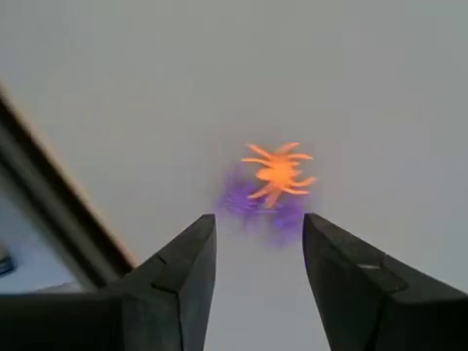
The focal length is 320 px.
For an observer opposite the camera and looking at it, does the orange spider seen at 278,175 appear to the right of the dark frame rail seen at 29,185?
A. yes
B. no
B
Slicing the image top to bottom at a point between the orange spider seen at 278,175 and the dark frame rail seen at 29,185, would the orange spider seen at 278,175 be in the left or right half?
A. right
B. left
A
